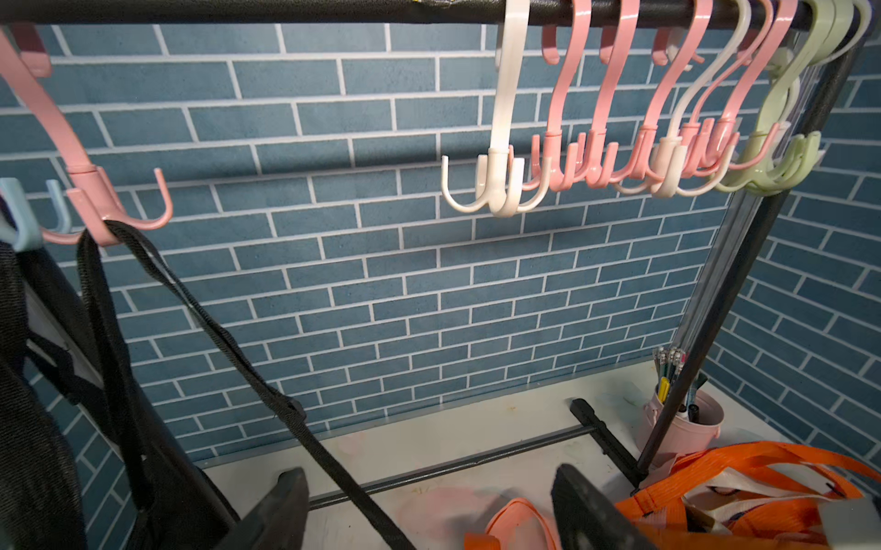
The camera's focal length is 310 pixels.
(1) What side-to-side motion aligns the claw with the pink hook at 95,199 in centimeters? Tell me briefly.
Solution: Roughly 19 centimetres left for the pink hook at 95,199.
(2) Report the pink hook at 95,199's offset above or below the gripper's aim line in the gripper's own frame. In centimeters, please. Answer in a sentence.
Solution: The pink hook at 95,199 is 6 centimetres up.
(3) how much further forward from the gripper tips to the pink hook at 95,199
In centimeters, please. Tell me briefly.
Solution: 11 centimetres forward.
